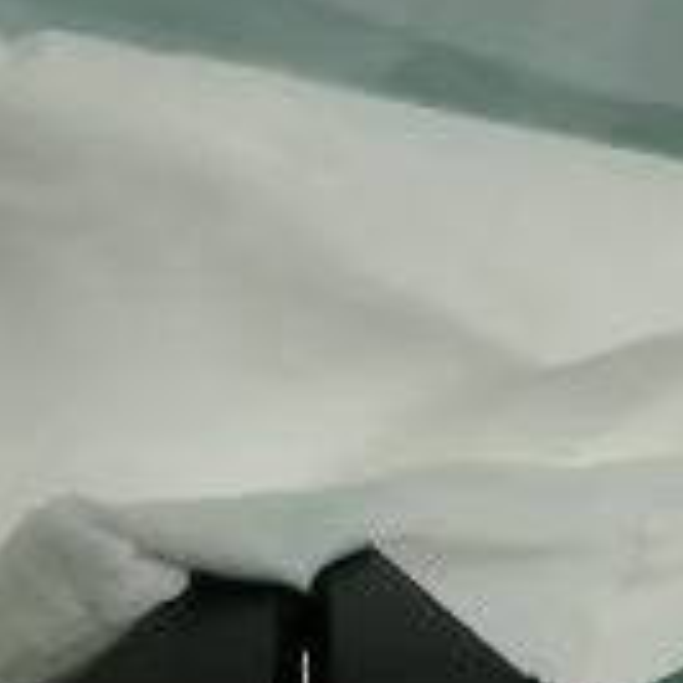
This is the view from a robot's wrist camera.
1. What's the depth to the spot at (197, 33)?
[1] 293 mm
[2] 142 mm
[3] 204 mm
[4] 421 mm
[3] 204 mm
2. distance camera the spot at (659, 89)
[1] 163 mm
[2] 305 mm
[2] 305 mm
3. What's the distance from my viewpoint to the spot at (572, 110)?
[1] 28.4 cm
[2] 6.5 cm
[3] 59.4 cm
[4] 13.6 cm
[1] 28.4 cm
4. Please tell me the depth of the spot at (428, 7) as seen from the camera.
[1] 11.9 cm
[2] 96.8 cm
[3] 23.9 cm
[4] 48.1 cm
[3] 23.9 cm
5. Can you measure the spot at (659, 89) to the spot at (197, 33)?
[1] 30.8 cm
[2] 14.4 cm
[2] 14.4 cm
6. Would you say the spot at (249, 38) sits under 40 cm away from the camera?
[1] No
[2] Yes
[2] Yes
